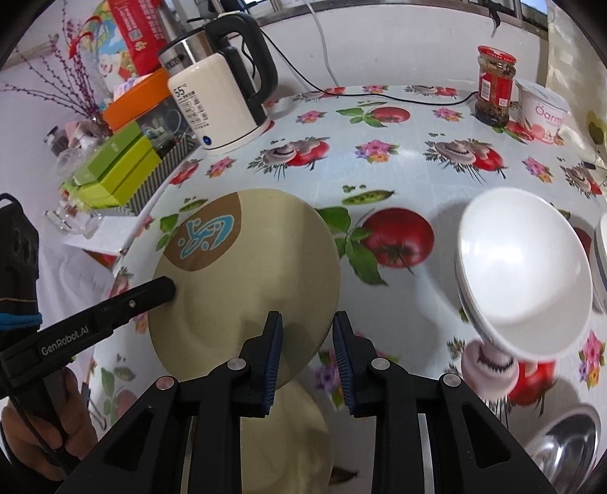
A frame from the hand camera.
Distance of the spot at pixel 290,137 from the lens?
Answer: From the viewpoint of this photo, the spot at pixel 290,137 is 35.4 cm away.
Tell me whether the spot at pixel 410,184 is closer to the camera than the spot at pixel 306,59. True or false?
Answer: True
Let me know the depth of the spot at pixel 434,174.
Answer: The spot at pixel 434,174 has a depth from the camera of 23.1 cm.
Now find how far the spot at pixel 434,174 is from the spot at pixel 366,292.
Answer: The real-world distance between the spot at pixel 366,292 and the spot at pixel 434,174 is approximately 16.2 cm.
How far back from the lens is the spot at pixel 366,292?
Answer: As far as I can tell, the spot at pixel 366,292 is 18.1 cm from the camera.
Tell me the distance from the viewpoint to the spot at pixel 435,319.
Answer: The picture puts the spot at pixel 435,319 at a depth of 15.2 cm.
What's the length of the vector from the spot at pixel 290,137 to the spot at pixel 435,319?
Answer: Between the spot at pixel 290,137 and the spot at pixel 435,319, the distance is 32.7 cm.
